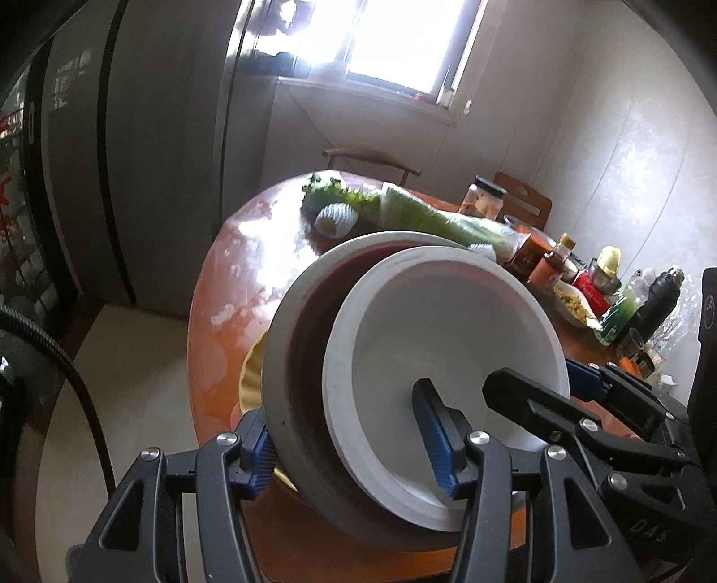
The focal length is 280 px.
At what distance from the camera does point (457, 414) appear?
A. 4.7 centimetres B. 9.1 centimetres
B
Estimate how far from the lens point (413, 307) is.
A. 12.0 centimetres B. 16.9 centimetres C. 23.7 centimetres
A
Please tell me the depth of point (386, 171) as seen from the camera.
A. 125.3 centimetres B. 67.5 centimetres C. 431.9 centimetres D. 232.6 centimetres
A
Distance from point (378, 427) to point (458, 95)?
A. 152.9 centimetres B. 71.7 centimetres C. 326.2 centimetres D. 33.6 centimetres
A
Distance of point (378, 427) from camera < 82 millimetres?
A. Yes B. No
B
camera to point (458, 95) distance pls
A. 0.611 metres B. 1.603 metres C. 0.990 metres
C
